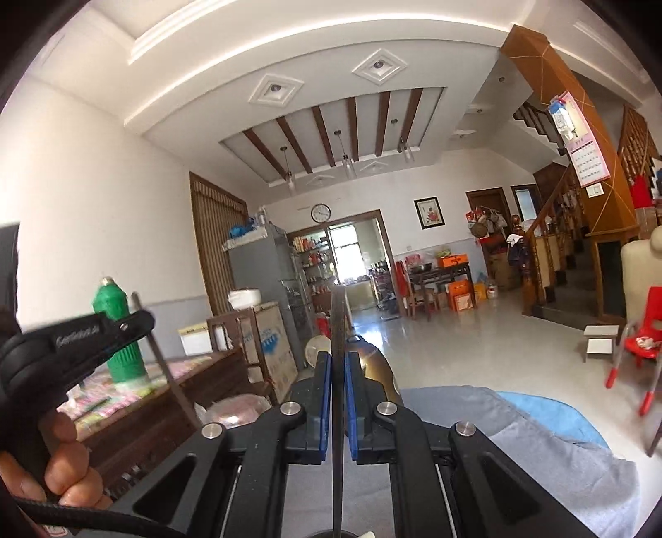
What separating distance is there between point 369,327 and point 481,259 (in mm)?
2573

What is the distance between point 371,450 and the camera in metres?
0.065

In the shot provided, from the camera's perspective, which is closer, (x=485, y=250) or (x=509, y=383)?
(x=509, y=383)

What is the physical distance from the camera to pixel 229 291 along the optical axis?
9.399 ft

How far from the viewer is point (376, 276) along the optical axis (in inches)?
190.44

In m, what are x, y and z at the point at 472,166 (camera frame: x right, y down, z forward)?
(2.796, -2.548, 4.184)

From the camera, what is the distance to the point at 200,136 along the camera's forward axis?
1981 millimetres

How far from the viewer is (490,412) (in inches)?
17.05

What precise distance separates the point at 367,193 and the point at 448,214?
1.594m

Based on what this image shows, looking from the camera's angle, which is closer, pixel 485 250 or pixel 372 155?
pixel 372 155

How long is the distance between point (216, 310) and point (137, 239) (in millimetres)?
1184

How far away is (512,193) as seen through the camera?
415.2 cm

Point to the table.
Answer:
(559, 455)

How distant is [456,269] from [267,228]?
2.927 meters

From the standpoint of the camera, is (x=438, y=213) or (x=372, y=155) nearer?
(x=372, y=155)

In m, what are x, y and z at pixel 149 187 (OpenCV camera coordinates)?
(-1.647, -0.929, 1.667)

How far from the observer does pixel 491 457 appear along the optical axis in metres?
0.051

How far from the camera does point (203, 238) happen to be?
8.276ft
